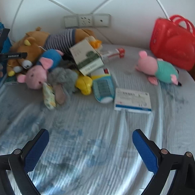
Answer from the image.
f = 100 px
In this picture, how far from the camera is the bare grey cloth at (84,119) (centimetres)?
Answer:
Approx. 29.6 cm.
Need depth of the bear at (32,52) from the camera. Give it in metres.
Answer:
Approx. 0.325 m.
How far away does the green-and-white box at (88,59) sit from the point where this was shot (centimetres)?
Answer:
Approx. 30.7 cm.
